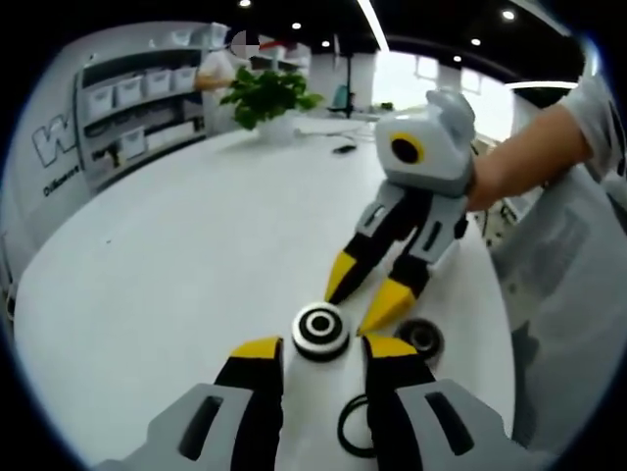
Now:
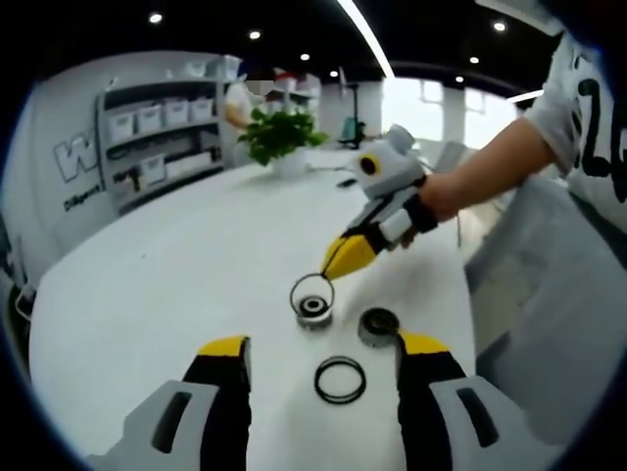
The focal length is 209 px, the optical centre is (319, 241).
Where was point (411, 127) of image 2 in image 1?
[404, 100]
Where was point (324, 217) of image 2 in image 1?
[322, 186]
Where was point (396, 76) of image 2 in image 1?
[391, 49]
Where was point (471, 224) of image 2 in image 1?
hidden
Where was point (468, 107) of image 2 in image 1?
[464, 87]
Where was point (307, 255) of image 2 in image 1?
[305, 236]
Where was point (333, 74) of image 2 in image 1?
[325, 44]
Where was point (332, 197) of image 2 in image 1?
[327, 165]
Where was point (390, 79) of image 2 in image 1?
[384, 53]
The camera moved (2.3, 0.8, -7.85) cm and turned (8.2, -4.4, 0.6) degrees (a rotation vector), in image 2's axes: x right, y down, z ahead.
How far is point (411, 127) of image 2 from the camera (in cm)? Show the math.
Same point in image 1: (404, 100)
Lens distortion: too large to triangulate
Depth ≈ 420.5 cm
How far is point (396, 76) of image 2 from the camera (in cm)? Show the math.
Same point in image 1: (391, 49)
Lens distortion: too large to triangulate
Depth ≈ 372.1 cm
